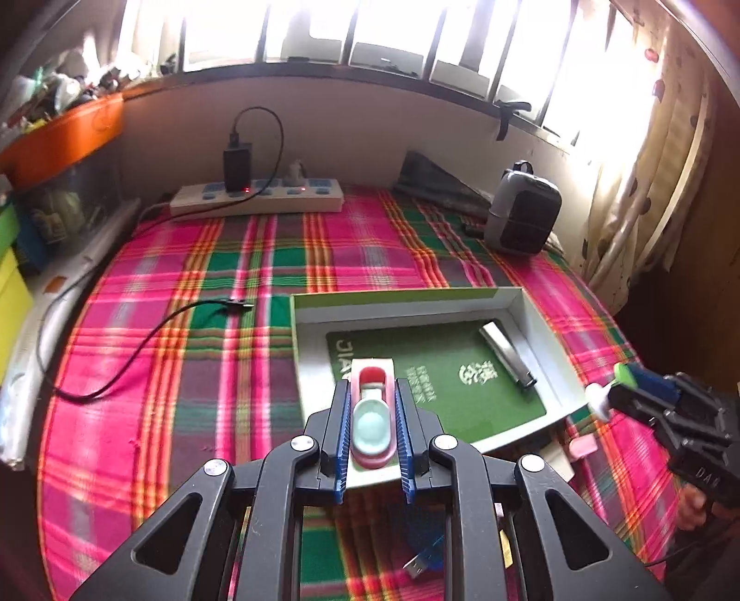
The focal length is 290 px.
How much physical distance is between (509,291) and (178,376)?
0.326m

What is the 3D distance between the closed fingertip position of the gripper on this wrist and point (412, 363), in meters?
0.111

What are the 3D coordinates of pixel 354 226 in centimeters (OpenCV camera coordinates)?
(-2.1, -11.9, 37.6)

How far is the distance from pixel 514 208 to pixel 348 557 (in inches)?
16.99

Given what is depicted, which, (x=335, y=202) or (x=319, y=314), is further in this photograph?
(x=335, y=202)

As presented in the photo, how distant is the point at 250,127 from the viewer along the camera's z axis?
360mm

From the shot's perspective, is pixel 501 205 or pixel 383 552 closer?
pixel 383 552

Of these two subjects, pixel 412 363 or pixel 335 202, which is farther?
pixel 335 202

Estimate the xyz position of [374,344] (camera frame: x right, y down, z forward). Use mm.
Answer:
(5, 26, 241)

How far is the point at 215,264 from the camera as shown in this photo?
0.278 meters

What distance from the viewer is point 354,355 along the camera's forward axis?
0.230 meters

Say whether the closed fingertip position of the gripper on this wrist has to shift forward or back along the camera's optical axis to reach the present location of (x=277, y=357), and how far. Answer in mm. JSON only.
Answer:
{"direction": "forward", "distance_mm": 87}

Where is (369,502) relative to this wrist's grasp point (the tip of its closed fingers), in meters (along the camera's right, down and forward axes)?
(0.000, 0.086, 0.024)

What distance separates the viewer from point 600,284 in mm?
497

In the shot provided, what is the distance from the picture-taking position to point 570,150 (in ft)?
1.548

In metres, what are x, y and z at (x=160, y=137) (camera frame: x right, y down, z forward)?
(-0.352, -0.296, 0.312)

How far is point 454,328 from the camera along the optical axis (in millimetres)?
272

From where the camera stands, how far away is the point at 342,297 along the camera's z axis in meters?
0.232

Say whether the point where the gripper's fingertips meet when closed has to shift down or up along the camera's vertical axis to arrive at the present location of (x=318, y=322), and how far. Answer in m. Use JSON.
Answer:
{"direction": "up", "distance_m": 0.028}

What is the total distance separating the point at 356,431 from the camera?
4.09 inches

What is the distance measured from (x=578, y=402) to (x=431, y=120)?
480mm

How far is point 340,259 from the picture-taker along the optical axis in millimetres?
313

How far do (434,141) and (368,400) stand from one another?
0.494 metres

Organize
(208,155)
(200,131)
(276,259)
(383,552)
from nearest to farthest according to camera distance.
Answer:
(383,552)
(276,259)
(200,131)
(208,155)

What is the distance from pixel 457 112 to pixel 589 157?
41.4cm

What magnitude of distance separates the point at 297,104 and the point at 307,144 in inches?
2.97

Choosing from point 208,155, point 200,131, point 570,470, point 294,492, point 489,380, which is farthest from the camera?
point 208,155
